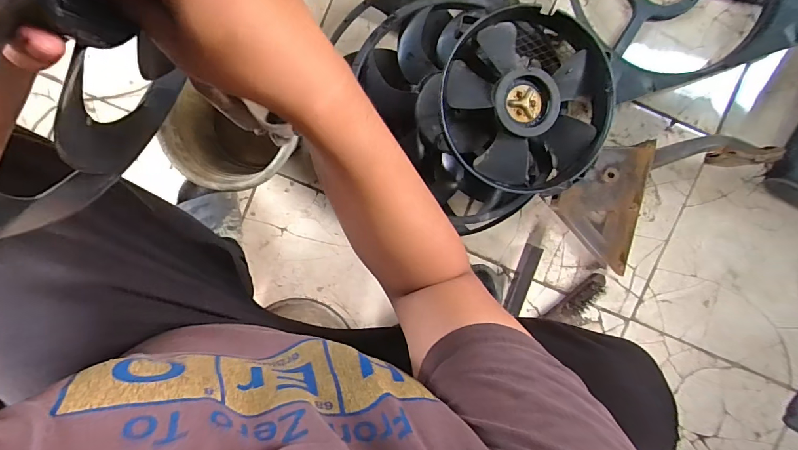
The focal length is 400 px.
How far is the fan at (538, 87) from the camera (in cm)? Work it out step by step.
Edge pixels: (526, 3), (526, 194)
Actual span ≈ 34.0 cm
Span in pixels = 194 - 3 = 191 px
Depth = focal length * actual span / span in pixels = 400 * 34.0 / 191 = 71.2 cm
